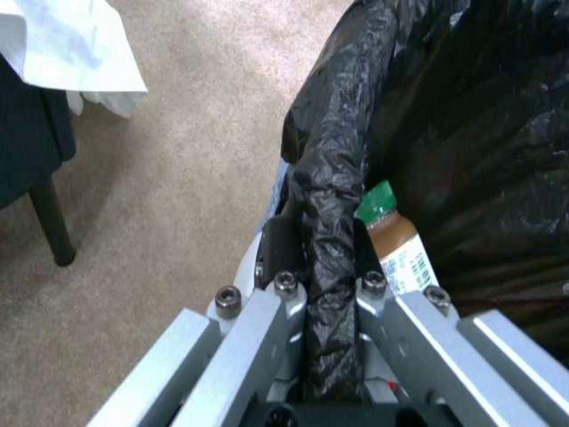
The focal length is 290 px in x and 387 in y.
How far from the surface at (x=77, y=262) is the surface at (x=130, y=300)? 0.089 m
Does the gap between the lens and the surface at (x=251, y=206) exceed 0.8 m? (Y/N) N
Of the surface at (x=258, y=33) and the surface at (x=30, y=384), is the latter farther from the camera? (Y/N) N
What's the camera's distance to the surface at (x=130, y=300)? 0.446 m
Depth of the surface at (x=28, y=61) from the viewer? 0.190 m
Report the depth value at the surface at (x=77, y=262). 0.436 m
depth of the surface at (x=132, y=343) 0.427 m
